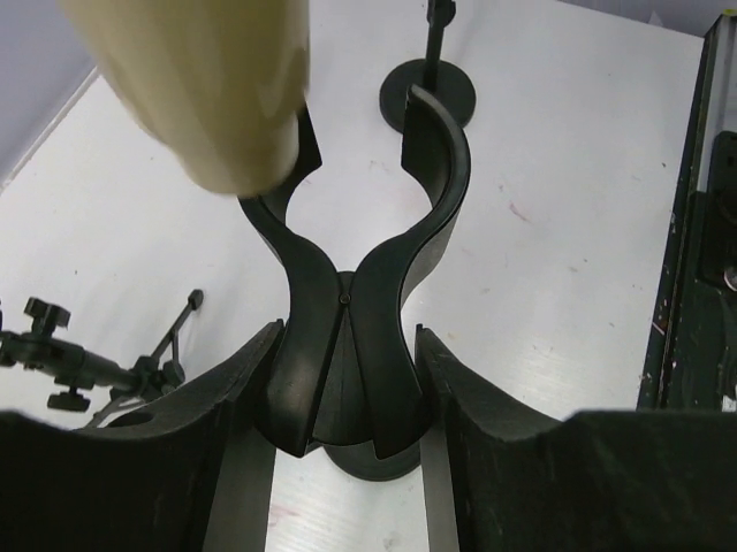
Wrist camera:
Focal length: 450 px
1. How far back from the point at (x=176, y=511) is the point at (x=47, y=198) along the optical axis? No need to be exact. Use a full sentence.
From the viewpoint, the point at (x=47, y=198) is farther than the point at (x=176, y=511) by approximately 44 centimetres.
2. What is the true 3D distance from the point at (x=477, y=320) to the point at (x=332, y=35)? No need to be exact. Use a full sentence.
The distance separating the point at (x=477, y=320) and the point at (x=332, y=35) is roughly 42 centimetres.
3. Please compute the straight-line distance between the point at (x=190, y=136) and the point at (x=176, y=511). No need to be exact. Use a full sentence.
The actual distance between the point at (x=190, y=136) and the point at (x=176, y=511) is close to 6 centimetres.
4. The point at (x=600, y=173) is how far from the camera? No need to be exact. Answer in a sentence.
The distance between the camera and the point at (x=600, y=173) comes out to 51 centimetres.
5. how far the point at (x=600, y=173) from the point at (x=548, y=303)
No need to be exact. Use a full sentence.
Between the point at (x=600, y=173) and the point at (x=548, y=303), the distance is 18 centimetres.
